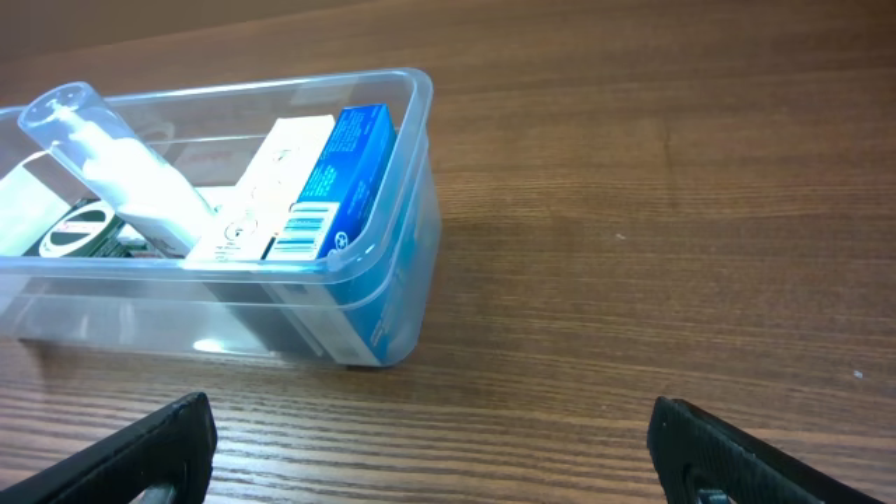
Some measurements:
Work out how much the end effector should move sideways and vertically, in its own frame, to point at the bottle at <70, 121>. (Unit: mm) Move 154 mm left and 43 mm up.
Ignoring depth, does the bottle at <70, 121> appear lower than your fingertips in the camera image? No.
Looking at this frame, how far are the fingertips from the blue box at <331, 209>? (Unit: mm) Close to 125 mm.
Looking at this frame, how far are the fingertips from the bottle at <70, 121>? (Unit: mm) Close to 198 mm.
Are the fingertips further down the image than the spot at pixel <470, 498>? No.
